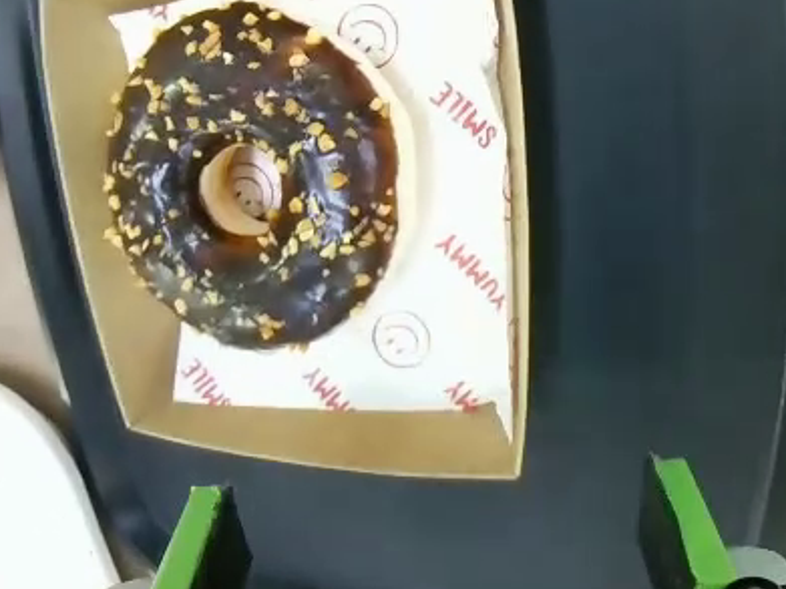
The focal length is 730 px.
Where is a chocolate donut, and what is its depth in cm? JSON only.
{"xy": [242, 81], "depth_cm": 17.5}
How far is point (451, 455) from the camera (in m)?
0.210
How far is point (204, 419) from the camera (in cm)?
23.4
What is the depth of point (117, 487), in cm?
28.5
